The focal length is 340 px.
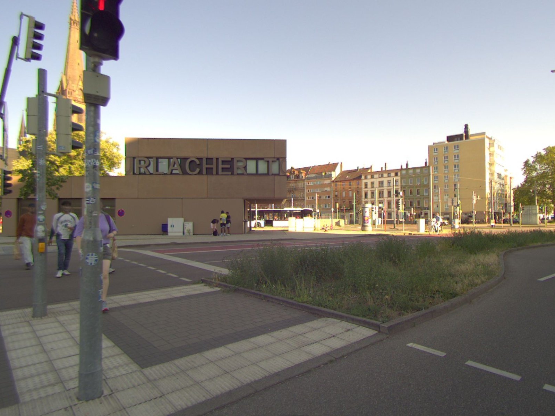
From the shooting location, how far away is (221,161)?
1116 inches

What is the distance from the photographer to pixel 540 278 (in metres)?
7.61

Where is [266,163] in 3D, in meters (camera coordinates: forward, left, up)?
(28.50, 0.86, 3.53)

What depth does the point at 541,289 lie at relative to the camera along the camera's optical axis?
6.46 metres

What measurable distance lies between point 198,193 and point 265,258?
21.9m

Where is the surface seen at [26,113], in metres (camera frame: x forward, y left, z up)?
(5.38, 3.74, 1.36)

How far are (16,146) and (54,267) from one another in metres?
78.5

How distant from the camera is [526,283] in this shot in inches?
279

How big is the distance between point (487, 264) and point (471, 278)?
6.86 ft

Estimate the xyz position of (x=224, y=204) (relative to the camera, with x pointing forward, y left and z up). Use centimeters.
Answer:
(2806, 425, 31)

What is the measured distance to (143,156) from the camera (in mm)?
28033

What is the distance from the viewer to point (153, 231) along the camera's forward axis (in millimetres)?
27900

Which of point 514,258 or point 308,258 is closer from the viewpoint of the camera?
point 308,258

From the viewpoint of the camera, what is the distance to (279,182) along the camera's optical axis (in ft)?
92.4

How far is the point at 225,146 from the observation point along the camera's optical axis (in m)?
28.2

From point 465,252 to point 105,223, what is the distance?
1177 cm

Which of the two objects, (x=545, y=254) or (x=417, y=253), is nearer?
(x=417, y=253)

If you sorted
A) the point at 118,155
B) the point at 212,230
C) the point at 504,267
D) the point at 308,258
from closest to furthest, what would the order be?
the point at 308,258 → the point at 504,267 → the point at 212,230 → the point at 118,155

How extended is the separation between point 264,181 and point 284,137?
12.8 ft

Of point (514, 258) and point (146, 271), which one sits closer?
point (146, 271)

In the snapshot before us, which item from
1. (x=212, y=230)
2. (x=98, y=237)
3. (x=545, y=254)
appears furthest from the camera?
(x=212, y=230)

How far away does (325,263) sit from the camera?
768cm

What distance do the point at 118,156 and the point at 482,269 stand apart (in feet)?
246
